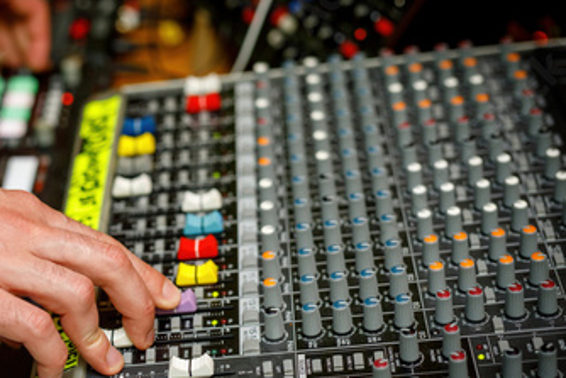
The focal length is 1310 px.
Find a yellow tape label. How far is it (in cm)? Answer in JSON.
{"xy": [92, 177], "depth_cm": 71.5}
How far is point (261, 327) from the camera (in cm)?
61.2
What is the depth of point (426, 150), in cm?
68.2
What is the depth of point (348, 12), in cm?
77.8
